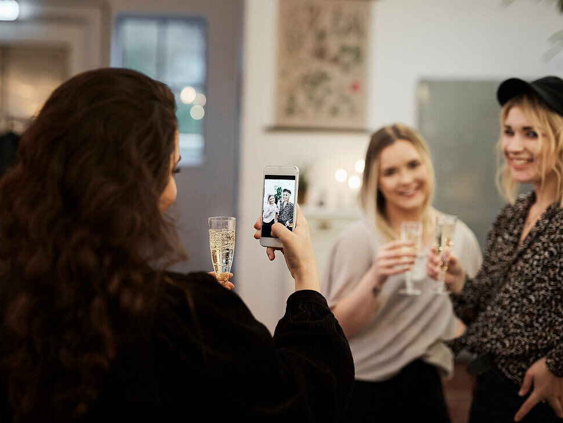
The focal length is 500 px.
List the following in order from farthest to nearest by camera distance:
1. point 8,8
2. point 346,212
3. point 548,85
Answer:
1. point 8,8
2. point 346,212
3. point 548,85

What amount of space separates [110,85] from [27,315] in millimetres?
392

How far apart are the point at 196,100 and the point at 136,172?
4950mm

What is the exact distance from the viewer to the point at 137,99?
842 millimetres

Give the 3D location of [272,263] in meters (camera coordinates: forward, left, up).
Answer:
(4.00, 0.07, -0.41)

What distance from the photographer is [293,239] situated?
1.09 metres

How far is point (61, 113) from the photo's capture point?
812 millimetres

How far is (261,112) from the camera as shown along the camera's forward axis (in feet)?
13.4

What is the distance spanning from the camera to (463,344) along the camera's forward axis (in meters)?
1.65

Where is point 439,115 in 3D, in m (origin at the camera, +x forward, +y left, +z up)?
(4.10, -1.29, 0.78)

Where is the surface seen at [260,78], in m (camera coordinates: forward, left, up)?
(4.07, 0.17, 1.08)

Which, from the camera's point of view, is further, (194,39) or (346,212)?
(194,39)

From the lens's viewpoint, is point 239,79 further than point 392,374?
Yes

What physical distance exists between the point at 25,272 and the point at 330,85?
3631mm

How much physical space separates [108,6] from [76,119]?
5136 mm

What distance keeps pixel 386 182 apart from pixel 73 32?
15.3 ft

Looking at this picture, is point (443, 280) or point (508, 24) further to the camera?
point (508, 24)

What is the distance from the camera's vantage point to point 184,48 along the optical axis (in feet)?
18.1

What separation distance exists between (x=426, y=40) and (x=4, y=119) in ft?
14.4

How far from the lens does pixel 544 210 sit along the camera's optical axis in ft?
5.12

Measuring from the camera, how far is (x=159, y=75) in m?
5.60

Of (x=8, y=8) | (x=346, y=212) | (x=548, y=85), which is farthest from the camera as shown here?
(x=8, y=8)

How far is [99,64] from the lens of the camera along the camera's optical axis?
211 inches
